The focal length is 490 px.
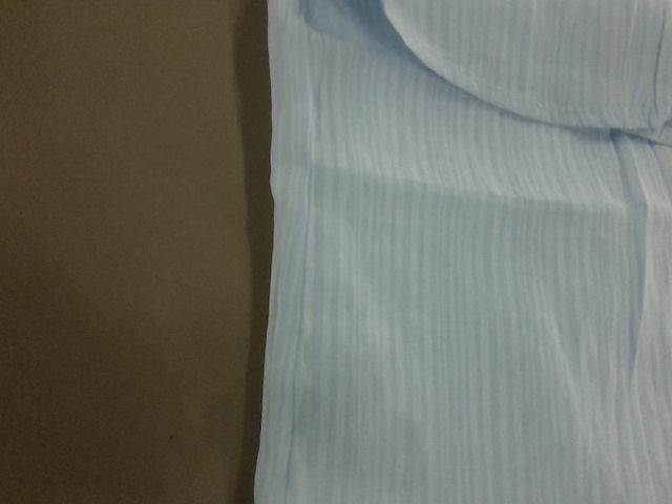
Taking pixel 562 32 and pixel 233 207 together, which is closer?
pixel 233 207

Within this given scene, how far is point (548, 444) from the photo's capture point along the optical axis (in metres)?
0.183

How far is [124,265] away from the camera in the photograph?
159 millimetres

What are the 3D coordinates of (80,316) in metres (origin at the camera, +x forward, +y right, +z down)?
(0.155, -0.081, 0.020)

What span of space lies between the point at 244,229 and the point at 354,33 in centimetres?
8.5

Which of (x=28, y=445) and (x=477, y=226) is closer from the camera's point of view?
(x=28, y=445)

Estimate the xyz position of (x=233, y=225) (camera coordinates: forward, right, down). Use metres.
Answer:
(0.167, -0.035, -0.010)

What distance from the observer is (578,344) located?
19.1 centimetres

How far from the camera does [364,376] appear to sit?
6.62 inches

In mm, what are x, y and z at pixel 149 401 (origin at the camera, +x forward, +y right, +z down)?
(157, -60, 47)

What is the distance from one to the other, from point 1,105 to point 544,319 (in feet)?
0.667

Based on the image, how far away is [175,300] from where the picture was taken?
16.1 cm

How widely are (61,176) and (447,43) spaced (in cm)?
14.8

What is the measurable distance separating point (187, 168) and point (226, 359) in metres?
0.066

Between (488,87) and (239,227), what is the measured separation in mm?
112

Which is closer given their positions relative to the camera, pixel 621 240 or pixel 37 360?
pixel 37 360

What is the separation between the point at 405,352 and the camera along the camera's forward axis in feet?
0.572

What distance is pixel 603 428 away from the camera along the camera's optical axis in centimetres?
18.9

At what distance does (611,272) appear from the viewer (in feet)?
0.645

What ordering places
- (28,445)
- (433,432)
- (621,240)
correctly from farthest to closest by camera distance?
1. (621,240)
2. (433,432)
3. (28,445)

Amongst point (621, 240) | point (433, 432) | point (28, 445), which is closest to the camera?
point (28, 445)

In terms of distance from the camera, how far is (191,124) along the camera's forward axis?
0.548ft

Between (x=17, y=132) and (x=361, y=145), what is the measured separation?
0.114m
